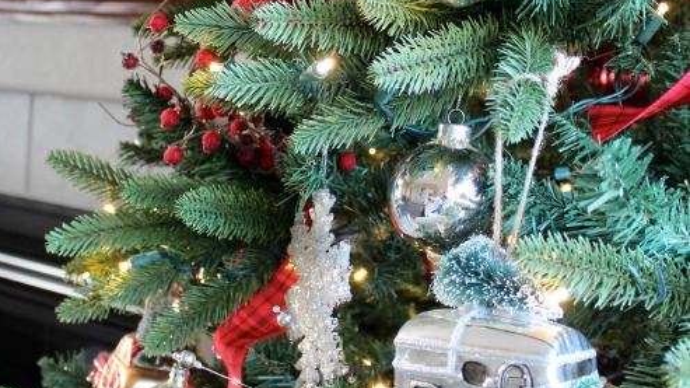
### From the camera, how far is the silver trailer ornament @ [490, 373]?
76.4 cm

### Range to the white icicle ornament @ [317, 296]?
92.8 cm

